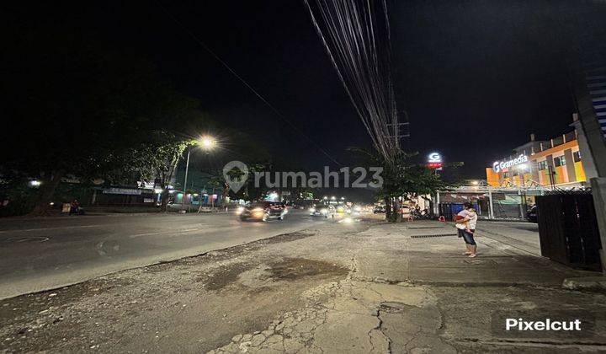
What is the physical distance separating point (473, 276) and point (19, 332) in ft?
23.4

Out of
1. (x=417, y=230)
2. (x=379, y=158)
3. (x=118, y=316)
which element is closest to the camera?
(x=118, y=316)

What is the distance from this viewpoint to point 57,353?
2.67m

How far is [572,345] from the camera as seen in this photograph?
2.75 metres

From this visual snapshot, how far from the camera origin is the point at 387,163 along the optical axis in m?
21.5

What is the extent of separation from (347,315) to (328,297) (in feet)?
2.34

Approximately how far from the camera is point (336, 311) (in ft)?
12.3

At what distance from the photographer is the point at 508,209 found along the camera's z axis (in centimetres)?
2667

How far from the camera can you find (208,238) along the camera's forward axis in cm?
1052

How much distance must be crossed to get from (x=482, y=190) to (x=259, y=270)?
29.6m

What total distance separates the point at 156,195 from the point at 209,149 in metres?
13.9

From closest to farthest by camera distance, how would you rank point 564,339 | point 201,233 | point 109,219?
point 564,339, point 201,233, point 109,219

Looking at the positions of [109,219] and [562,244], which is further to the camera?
[109,219]

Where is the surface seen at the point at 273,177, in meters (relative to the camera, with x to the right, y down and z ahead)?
(-6.57, 0.09, 56.66)

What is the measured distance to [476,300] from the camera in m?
4.07

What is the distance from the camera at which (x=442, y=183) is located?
20.9 meters

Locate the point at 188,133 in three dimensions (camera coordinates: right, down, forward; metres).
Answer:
(-12.49, -4.71, 28.00)

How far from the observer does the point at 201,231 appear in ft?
41.6

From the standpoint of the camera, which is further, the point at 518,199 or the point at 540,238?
the point at 518,199

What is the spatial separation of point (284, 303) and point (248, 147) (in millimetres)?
39803

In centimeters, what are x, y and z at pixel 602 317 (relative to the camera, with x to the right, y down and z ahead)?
(396, 185, 341)

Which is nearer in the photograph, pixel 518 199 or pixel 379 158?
pixel 379 158

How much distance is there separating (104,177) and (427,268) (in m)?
26.1
